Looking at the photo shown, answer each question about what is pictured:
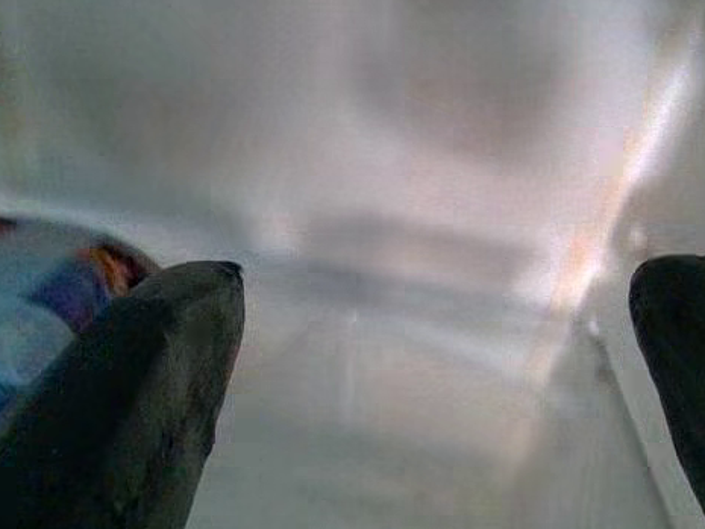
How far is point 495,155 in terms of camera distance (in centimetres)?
27.3

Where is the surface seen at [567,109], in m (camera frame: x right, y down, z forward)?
(0.094, -0.068, 0.258)

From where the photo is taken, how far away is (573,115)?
25.8 centimetres

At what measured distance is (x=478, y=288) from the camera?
1.025ft

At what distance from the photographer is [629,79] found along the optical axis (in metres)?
0.248

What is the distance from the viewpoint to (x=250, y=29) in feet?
0.862

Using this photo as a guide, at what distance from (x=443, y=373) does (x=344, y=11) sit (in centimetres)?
19.6

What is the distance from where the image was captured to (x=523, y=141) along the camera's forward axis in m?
0.268

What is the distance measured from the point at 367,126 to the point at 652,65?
125 millimetres

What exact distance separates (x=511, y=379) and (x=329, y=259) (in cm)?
12.1

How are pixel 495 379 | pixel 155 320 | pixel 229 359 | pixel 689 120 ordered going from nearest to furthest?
pixel 155 320 → pixel 229 359 → pixel 689 120 → pixel 495 379

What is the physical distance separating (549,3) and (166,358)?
0.227 m

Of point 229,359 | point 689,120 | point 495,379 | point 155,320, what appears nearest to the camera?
point 155,320

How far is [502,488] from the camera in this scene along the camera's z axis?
0.373 metres

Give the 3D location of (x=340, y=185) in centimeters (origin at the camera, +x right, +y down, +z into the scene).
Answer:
(-0.5, -3.8, 29.5)

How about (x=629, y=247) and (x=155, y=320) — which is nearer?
(x=155, y=320)

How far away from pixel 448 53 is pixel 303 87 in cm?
6.5

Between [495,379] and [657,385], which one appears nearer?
[657,385]

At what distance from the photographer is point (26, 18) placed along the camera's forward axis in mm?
280

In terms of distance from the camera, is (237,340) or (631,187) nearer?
(237,340)

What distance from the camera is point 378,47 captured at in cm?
25.7

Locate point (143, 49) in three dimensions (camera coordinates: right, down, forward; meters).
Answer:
(-0.093, -0.096, 0.277)

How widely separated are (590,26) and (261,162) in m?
0.159
